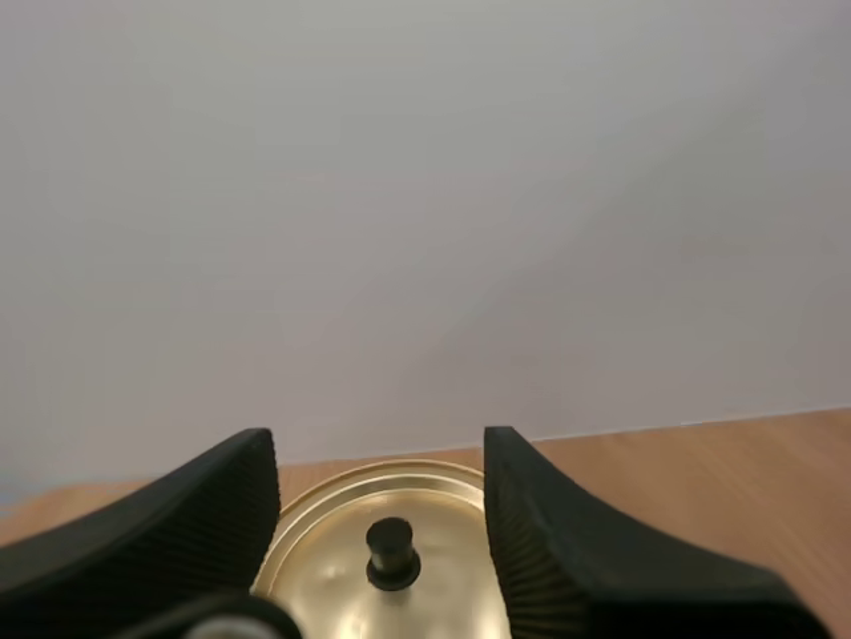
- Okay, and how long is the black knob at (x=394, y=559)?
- Roughly 1.3 inches
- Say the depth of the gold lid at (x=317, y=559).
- Roughly 10.5 inches
